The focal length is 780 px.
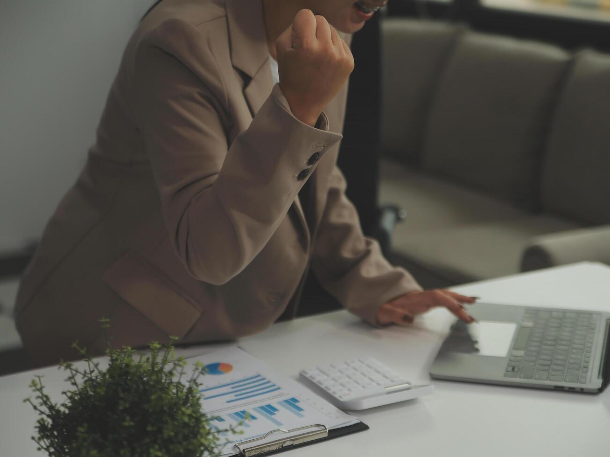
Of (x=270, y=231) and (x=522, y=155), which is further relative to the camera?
(x=522, y=155)

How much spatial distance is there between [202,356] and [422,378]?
300 mm

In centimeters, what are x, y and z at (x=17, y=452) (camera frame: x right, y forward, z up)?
(-31, 84, -24)

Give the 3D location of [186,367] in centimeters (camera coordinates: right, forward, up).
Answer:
(-16, 102, -18)

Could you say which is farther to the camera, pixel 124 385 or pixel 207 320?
pixel 207 320

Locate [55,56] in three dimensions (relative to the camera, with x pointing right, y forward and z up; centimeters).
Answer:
(-85, 265, 59)

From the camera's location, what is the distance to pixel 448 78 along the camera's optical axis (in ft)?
10.7

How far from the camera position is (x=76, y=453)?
59 centimetres

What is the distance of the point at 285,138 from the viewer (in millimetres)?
832

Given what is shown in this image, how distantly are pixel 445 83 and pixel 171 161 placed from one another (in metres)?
2.52

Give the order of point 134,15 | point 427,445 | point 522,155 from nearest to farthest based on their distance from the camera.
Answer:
point 427,445 → point 134,15 → point 522,155

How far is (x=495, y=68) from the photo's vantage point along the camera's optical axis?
304cm

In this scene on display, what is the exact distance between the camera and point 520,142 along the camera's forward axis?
9.46 feet

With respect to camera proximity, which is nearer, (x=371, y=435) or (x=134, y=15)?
(x=371, y=435)

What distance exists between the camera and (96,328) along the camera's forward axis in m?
1.18

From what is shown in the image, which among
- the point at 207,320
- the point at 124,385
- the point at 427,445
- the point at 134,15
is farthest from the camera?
the point at 134,15

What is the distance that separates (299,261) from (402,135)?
8.20ft

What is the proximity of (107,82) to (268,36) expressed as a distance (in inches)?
68.9

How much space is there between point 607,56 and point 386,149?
1.20m

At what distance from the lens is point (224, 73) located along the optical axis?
98 cm

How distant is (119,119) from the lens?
110cm

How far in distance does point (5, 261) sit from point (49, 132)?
67cm

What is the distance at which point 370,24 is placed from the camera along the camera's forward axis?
189 cm
